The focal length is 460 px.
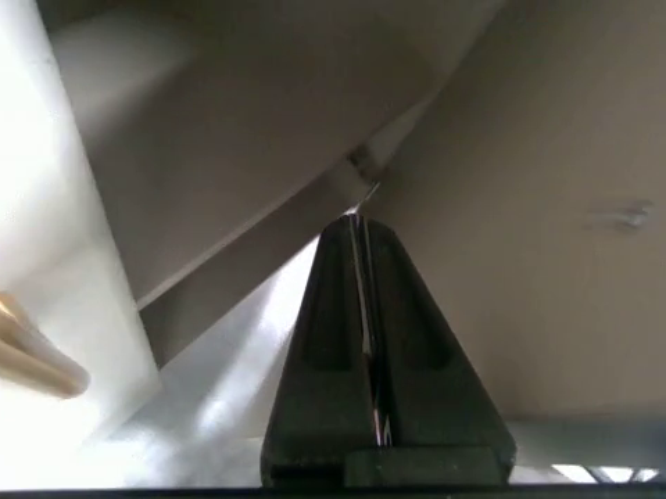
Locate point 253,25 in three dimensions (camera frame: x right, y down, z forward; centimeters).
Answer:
(-7.4, -20.6, 41.4)

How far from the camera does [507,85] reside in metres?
0.416

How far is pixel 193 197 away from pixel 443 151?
28.7 centimetres

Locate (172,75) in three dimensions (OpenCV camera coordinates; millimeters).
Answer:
(-133, -144, 372)

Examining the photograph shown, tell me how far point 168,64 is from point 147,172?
0.106m

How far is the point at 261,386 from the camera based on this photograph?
2.240 ft

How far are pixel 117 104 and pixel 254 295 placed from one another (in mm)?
429

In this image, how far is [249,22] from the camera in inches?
16.34

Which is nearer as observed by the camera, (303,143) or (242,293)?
(303,143)

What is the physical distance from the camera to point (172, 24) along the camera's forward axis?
392 millimetres

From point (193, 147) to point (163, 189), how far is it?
0.144 ft

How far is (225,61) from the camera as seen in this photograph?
39.2 cm

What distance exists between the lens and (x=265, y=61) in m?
0.404

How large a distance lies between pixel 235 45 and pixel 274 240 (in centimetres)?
29.8

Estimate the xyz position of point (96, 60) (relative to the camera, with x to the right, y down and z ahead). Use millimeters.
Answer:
(-188, -150, 354)

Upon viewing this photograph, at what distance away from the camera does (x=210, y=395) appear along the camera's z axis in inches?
25.59

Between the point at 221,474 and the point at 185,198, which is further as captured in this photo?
the point at 221,474

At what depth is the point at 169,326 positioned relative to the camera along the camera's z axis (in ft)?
1.832

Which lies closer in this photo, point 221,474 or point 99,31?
point 99,31

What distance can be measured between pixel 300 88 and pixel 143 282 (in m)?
0.218

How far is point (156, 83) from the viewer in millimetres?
364
